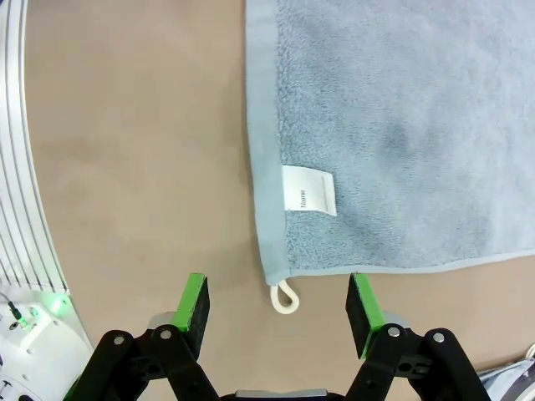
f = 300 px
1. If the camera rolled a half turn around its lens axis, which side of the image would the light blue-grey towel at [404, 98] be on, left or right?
Left
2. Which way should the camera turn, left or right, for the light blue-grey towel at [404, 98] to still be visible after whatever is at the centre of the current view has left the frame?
Right
